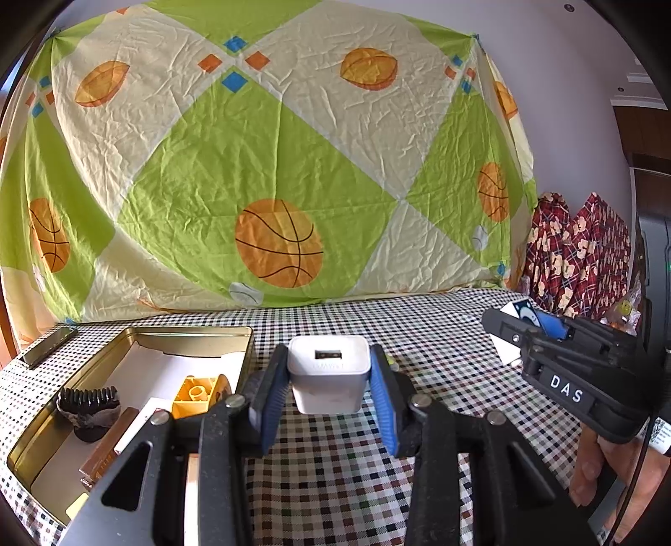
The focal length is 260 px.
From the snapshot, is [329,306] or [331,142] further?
[329,306]

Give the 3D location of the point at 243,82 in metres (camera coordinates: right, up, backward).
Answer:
(-0.150, 0.359, -0.326)

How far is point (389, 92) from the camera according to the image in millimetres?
405

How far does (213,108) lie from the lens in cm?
32.7

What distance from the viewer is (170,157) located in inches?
12.91

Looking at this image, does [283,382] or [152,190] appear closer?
[283,382]

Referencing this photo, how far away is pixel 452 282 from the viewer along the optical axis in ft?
1.832

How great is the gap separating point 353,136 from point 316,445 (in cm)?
47.2

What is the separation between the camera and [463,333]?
1.253ft

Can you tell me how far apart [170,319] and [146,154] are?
0.307 meters

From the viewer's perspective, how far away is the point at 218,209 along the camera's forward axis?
38.3cm

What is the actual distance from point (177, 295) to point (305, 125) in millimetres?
389

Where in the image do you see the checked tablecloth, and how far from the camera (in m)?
(440,357), 0.316 m

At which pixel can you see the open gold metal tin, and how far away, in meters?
[201,333], 0.298 meters

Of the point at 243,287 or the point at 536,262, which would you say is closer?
the point at 243,287

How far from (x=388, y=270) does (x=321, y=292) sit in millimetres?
143

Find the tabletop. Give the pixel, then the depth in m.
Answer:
(419, 344), 0.354 m

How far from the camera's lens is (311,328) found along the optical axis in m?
0.410

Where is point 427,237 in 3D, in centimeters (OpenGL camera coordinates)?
(21.0, 10.4, -50.9)

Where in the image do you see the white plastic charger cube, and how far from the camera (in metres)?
[328, 373], 0.105 metres

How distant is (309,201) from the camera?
0.423 meters
